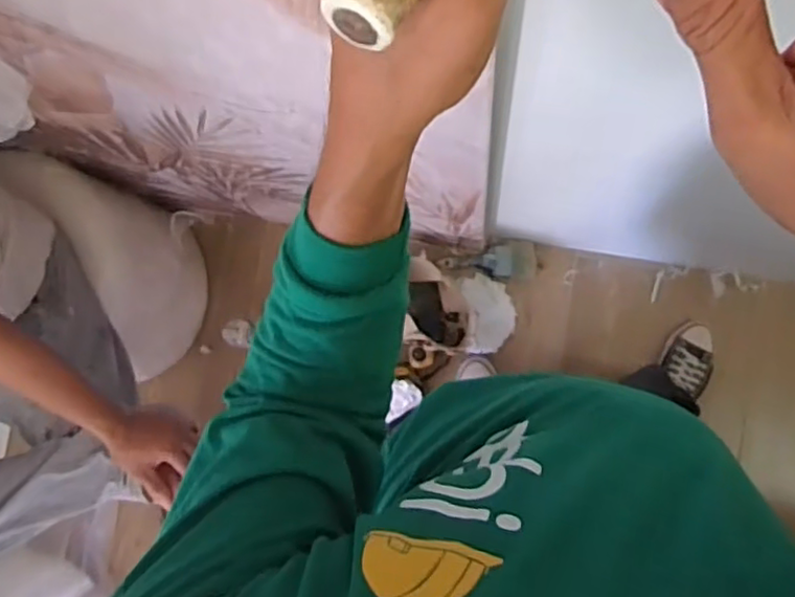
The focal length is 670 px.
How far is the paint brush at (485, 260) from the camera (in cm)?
153.6
